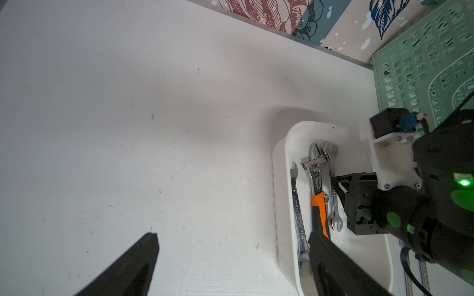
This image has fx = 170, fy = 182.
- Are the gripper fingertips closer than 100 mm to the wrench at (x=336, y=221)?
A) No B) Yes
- A
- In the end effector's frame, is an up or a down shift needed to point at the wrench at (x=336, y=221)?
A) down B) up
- A
